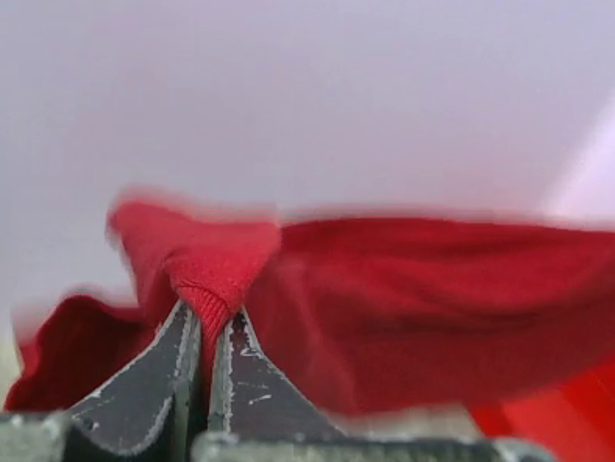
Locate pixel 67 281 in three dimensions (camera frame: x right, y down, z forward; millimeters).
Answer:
(-286, 61, 702)

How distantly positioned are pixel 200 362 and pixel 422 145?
744mm

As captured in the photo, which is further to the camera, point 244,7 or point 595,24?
point 595,24

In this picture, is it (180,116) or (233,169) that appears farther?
(233,169)

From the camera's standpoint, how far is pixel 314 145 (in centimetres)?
73.5

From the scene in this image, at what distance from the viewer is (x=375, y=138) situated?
77.1 centimetres

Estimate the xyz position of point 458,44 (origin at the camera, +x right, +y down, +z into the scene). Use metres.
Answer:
(0.172, -0.216, 0.732)

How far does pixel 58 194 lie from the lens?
2.050ft

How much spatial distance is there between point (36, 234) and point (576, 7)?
2.270 ft

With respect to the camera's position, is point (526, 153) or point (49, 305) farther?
point (526, 153)

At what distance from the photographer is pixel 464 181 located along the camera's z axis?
2.945 feet

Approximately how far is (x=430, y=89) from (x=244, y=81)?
24.4 centimetres

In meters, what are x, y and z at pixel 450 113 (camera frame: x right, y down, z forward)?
(0.178, -0.149, 0.798)

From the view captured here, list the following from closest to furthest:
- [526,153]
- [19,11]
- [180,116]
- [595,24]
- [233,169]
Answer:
[19,11] → [180,116] → [233,169] → [595,24] → [526,153]

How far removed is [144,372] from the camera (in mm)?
94

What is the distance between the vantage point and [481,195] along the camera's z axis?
3.065ft

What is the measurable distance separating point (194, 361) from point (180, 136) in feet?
1.874

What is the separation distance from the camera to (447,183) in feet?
2.890

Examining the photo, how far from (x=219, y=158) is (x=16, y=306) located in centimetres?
30.0

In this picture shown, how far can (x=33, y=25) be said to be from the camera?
51.0 cm

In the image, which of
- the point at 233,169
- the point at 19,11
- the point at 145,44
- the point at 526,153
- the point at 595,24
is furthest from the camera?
the point at 526,153

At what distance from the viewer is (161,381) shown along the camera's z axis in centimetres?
9.0

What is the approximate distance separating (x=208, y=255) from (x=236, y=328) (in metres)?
0.046
